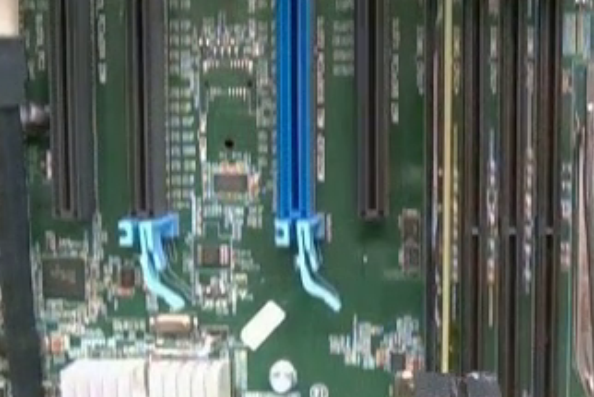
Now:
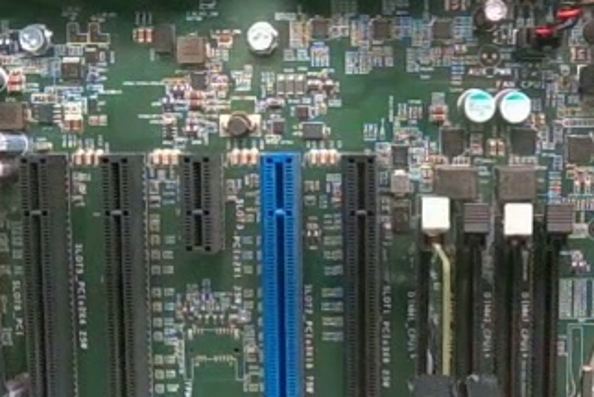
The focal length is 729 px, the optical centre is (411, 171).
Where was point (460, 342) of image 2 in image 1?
[466, 78]
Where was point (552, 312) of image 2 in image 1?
[556, 38]
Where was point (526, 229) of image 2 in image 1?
out of view
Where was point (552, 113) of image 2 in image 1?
out of view
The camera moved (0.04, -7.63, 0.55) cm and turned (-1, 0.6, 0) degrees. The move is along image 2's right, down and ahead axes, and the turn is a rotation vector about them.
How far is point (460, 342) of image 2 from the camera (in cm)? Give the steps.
Match in image 1: (466, 78)
Lens distortion: small
Without the rotation = (466, 78) rotated by (1, -0.6, 0) degrees = (458, 65)
Disparity in y = 65 − 342 = -277 px
Pixels from centre = 65 − 171 = -106 px
Depth = (focal length × move down − pixels from centre × move ahead) ÷ disparity = (729 × (-7.63) − (-106) × 0.55) ÷ (-277) = (-5562.27 − (-58.3)) ÷ (-277) = -5503.97 ÷ (-277) = 19.9 cm
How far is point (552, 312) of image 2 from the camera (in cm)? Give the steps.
Match in image 1: (556, 38)
Lens distortion: small
Without the rotation = (556, 38) rotated by (1, -0.6, 0) degrees = (549, 25)
Disparity in y = 25 − 312 = -287 px
Pixels from centre = 25 − 171 = -146 px
Depth = (focal length × move down − pixels from centre × move ahead) ÷ disparity = (729 × (-7.63) − (-146) × 0.55) ÷ (-287) = (-5562.27 − (-80.3)) ÷ (-287) = -5481.97 ÷ (-287) = 19.1 cm
